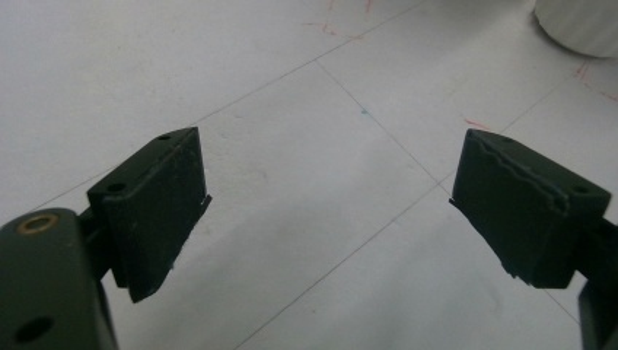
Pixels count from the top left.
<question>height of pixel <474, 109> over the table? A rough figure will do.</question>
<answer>It's 0 in up.</answer>
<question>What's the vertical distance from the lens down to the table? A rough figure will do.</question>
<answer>It's 5 in up.</answer>
